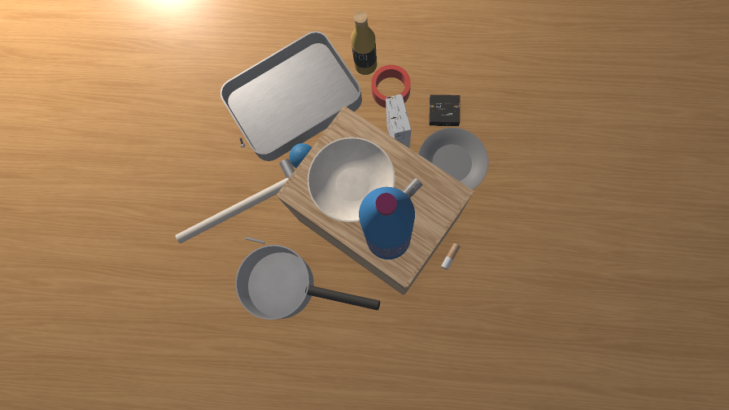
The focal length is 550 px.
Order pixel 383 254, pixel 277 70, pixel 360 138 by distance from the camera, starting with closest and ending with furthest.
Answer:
pixel 383 254 < pixel 360 138 < pixel 277 70

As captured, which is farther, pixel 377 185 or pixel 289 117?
pixel 289 117

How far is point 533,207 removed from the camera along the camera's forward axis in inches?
53.16

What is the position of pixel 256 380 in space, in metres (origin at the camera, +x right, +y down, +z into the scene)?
(-0.256, 0.416, 1.296)

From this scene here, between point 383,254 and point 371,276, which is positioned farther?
point 371,276

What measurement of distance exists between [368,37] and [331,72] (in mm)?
194

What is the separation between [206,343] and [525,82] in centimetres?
103.8

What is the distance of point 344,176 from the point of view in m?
1.11

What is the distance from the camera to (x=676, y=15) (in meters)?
1.44

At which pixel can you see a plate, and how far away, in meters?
(457, 154), 1.385 meters

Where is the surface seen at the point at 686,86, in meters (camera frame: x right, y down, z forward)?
(0.822, -0.302, 1.396)

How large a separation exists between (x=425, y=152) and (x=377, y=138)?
284 mm

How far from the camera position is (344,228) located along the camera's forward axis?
1088mm

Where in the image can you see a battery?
[450, 256]

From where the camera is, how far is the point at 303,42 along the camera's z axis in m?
1.44

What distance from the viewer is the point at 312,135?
1.41 meters

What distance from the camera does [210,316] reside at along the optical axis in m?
1.33

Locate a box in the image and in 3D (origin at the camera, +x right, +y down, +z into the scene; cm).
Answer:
(398,119), at (7.6, -19.1, 122.7)

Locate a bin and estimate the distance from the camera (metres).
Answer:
(290, 95), 1.445 metres

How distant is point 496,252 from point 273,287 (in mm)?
551

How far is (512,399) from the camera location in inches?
49.49
